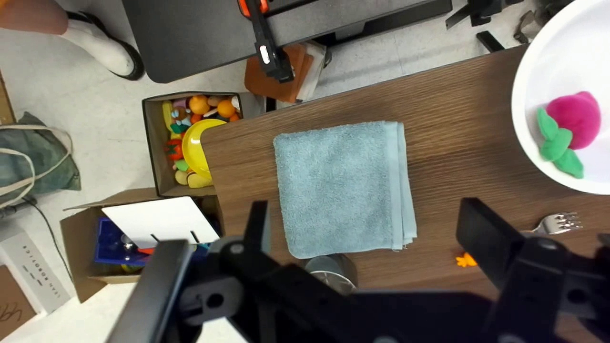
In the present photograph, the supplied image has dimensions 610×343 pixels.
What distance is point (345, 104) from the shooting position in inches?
17.32

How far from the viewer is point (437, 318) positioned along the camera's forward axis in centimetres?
8.5

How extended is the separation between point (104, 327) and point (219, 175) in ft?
4.328

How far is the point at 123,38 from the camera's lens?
3.736ft

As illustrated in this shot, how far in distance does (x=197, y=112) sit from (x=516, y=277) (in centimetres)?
101.1

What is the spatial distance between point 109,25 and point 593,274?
4.442 feet

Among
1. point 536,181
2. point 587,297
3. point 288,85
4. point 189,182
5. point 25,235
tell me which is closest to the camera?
point 587,297

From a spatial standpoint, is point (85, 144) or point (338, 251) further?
point (85, 144)

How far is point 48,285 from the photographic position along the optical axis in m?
1.363

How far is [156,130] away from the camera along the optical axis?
1015 millimetres

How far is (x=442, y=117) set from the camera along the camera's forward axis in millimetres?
419

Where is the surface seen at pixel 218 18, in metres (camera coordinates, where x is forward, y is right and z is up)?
(0.423, -0.106, 0.186)

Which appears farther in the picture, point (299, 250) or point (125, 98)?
point (125, 98)

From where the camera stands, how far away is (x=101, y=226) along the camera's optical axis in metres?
1.100

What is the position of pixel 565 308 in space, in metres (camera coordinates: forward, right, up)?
(0.115, 0.085, -0.045)

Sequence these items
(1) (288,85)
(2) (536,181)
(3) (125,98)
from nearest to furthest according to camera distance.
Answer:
(2) (536,181) < (1) (288,85) < (3) (125,98)

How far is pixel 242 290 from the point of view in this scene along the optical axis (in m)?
0.106

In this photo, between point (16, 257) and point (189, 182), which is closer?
point (189, 182)

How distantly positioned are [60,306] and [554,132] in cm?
168.3

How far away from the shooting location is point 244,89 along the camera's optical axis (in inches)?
45.37

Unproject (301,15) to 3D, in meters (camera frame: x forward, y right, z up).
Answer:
(0.402, -0.005, 0.180)

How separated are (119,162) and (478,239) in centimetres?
138.0

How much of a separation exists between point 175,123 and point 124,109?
1.108 ft
